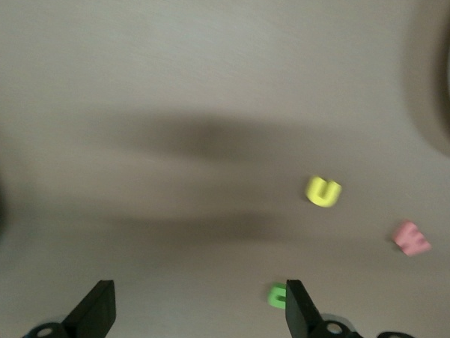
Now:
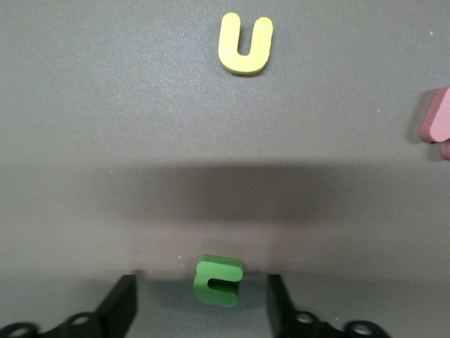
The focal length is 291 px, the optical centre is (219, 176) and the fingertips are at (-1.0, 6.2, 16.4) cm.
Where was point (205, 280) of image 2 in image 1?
[274, 296]
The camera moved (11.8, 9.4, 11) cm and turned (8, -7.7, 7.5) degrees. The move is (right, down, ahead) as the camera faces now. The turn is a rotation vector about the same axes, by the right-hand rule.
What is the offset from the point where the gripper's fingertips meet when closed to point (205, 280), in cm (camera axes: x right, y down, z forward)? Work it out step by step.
Match in image 1: (274, 296)
Lens distortion: small
Without the rotation = (274, 296) rotated by (-8, 7.7, -7.5) degrees = (341, 341)
Disparity in x = 341 - 205 = 136 px
Pixels from centre = 341 - 219 = 122 px
Depth = (focal length × move right - pixels from centre × move ahead) / disparity = (291 × 11.8 - 122 × 11) / 136 = (3433.8 - 1342) / 136 = 2091.8 / 136 = 15.4 cm
Right of the camera = (x - centre x) × depth / focal length = (205 - 219) × 15.4 / 291 = -0.7 cm
Down from the camera = (y - centre y) × depth / focal length = (280 - 176) × 15.4 / 291 = 5.5 cm
Offset = (right, down, depth) - fingertips = (-0.7, 5.5, 15.4) - (-1.0, 6.2, 16.4) = (0.3, -0.7, -1.0) cm
Between the fingers? yes
